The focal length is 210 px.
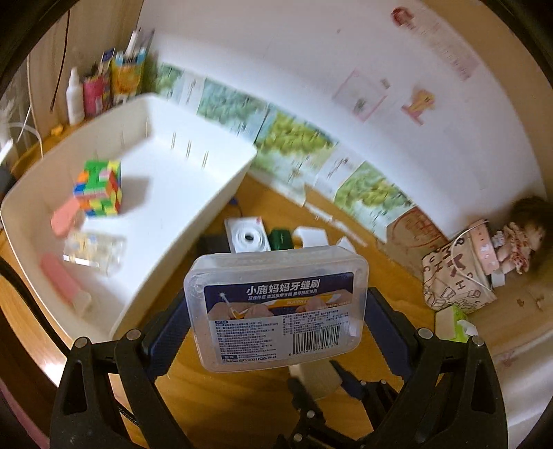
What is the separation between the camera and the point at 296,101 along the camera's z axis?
1.098 feet

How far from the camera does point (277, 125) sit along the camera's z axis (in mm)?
384

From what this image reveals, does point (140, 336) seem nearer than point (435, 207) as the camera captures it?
Yes

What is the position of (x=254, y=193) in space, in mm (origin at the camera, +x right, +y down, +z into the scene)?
(-39, -64, 356)

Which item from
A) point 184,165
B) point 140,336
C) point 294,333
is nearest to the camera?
point 140,336

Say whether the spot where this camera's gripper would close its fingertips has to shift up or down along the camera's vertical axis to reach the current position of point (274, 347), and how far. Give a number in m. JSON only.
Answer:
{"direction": "down", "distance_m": 0.020}

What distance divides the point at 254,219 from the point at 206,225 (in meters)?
0.069

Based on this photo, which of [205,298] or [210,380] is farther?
[210,380]

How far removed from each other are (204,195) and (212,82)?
249 mm

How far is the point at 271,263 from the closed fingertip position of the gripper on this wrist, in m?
0.044

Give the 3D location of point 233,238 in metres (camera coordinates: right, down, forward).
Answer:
(-0.057, 0.010, 0.271)

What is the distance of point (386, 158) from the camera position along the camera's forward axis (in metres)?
0.354

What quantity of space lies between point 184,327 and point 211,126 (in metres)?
0.283

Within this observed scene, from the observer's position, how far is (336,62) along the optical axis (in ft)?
0.847

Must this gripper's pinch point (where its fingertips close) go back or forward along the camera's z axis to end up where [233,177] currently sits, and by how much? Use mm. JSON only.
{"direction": "forward", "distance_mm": 107}

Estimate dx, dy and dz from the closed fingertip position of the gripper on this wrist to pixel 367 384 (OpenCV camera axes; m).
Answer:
(0.094, 0.126, 0.034)

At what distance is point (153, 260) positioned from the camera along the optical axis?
230mm

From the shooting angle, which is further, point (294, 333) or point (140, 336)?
point (294, 333)

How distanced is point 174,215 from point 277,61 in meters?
0.312

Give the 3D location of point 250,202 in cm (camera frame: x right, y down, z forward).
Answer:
(-4.4, -4.6, 34.1)

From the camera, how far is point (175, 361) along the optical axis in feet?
0.601

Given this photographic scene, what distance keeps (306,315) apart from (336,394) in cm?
24.9

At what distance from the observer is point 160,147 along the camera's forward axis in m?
0.321

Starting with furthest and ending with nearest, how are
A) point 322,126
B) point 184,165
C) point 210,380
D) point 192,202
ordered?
point 322,126, point 184,165, point 192,202, point 210,380

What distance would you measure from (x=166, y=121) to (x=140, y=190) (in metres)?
0.131

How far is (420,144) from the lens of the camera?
304 millimetres

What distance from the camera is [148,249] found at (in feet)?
0.767
